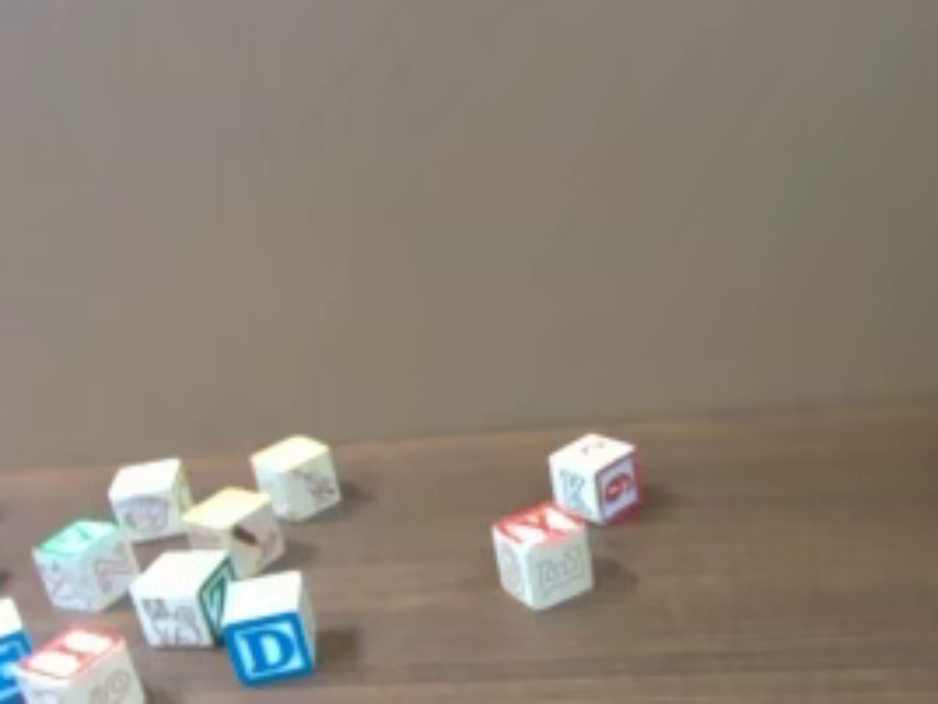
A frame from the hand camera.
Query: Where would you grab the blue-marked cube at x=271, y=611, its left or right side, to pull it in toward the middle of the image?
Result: right
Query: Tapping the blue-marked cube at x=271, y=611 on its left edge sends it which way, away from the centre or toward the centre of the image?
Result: toward the centre
